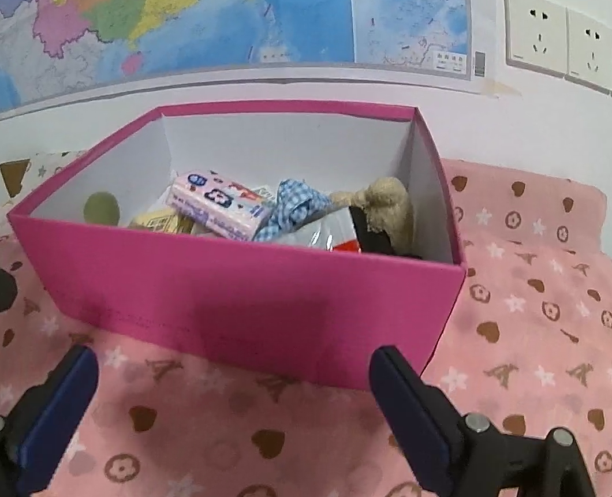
- Tell me the distance between the camera and the point at column 208, row 198. Measure in millimeters.
- Roughly 244 millimeters
- What's the distance to the point at column 437, row 310 from the camera position, in millimeters?
- Roughly 156 millimeters
- Can you measure the point at column 174, row 361 to the point at column 208, row 198, in millimeters?
- Roughly 118 millimeters
- Can you tell how far the point at column 415, row 124 is from the camera, in millimeters?
- Roughly 321 millimeters
- Does the camera see the point at column 174, row 361 from a shorter distance than the point at column 56, row 450? Return a boolean.
- False
- Work out how far the point at column 437, row 310 is from the point at column 271, row 115. Measure in millimeters.
- Roughly 276 millimeters
